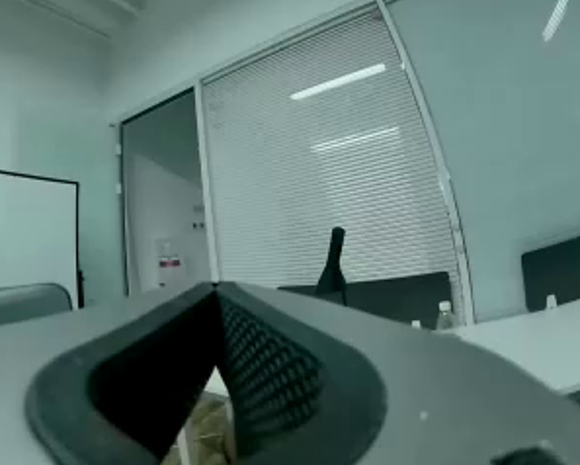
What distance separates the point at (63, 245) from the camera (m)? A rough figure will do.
1.4
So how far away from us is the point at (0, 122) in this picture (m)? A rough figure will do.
1.3
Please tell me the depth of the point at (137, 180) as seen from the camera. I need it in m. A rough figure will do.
2.4
